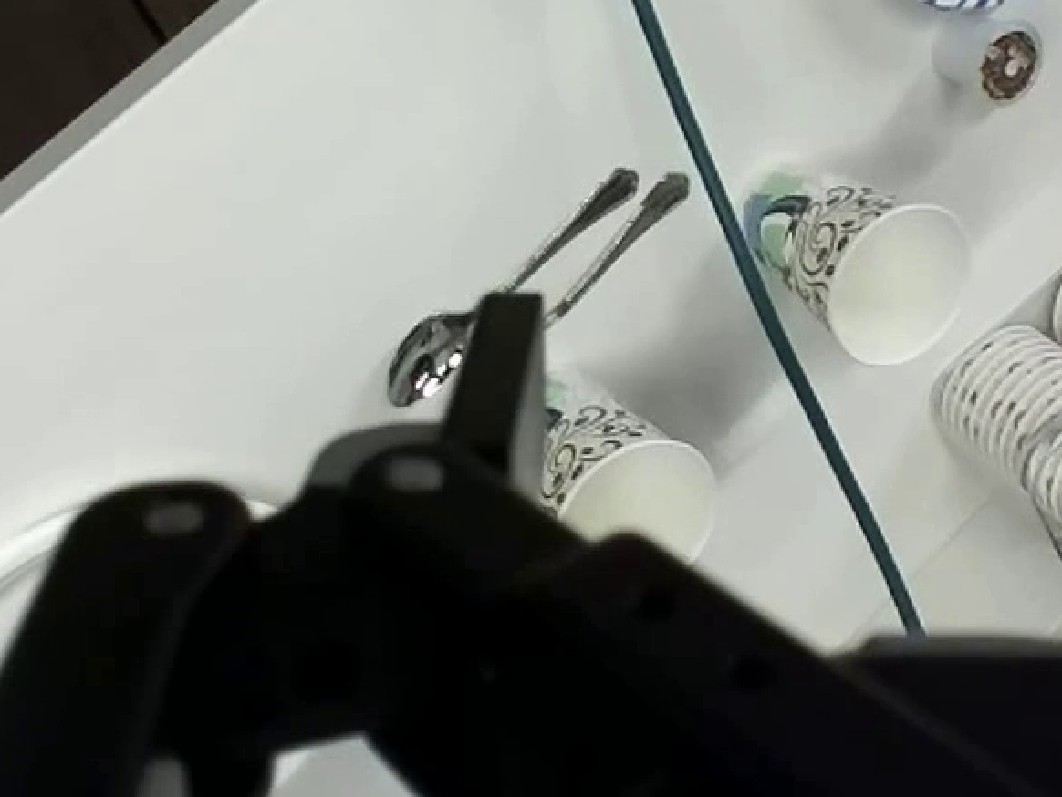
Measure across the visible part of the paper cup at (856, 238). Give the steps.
True size ≈ 7.4 cm
Edge pixels: (830, 332), (871, 188)
Apparent size = √((871 - 830)² + (332 - 188)²) = 150 px
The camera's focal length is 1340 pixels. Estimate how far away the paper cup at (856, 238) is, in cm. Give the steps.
Distance = focal length × true size / apparent size = 1340 × 7.4 / 150 = 66.1 cm
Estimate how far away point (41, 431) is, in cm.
60.2
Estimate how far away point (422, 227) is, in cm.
65.3
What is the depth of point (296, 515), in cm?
11.7
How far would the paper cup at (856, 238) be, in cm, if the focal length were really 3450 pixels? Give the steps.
Distance = focal length × true size / apparent size = 3450 × 7.4 / 150 = 170.2 cm
